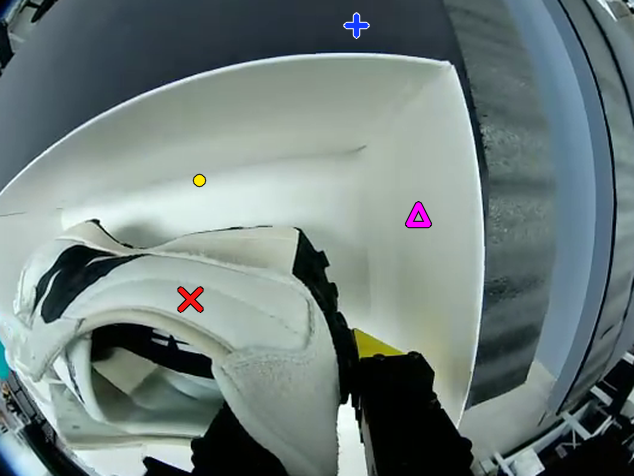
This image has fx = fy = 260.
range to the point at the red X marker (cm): 7.0
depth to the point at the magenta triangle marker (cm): 9.7
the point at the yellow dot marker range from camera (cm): 19.2
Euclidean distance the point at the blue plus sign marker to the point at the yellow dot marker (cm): 20.0
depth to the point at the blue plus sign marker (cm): 17.3
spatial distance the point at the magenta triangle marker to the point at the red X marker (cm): 8.9
